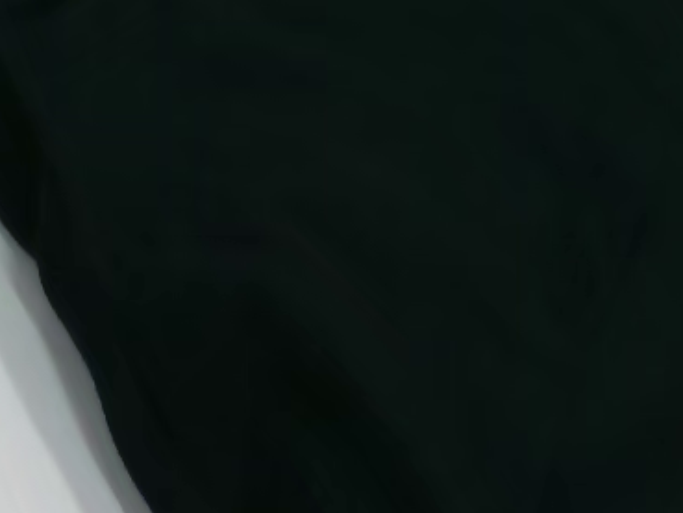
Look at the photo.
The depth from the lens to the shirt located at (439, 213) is 11.5 inches.
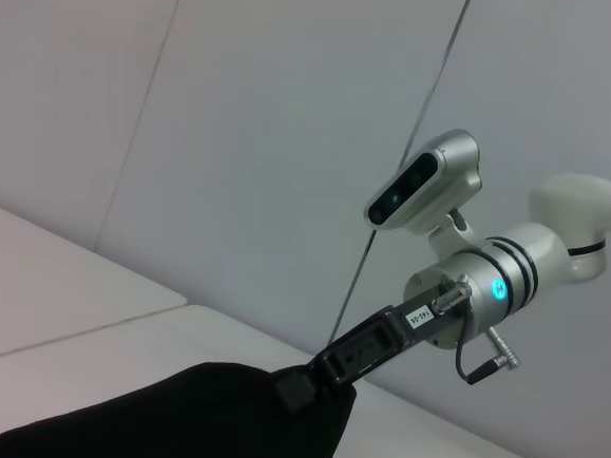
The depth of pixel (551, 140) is 31.5 inches.
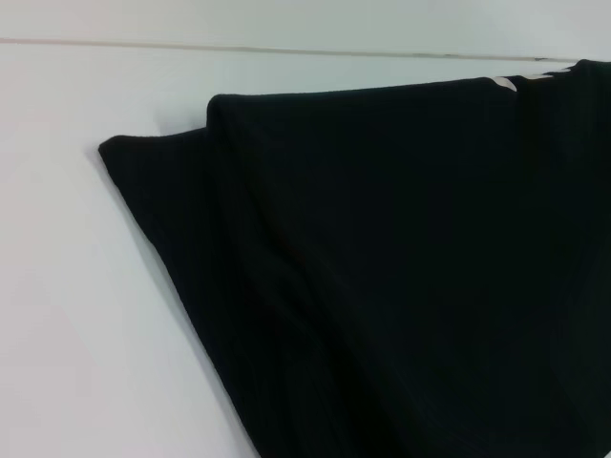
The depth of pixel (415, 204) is 12.5 inches.
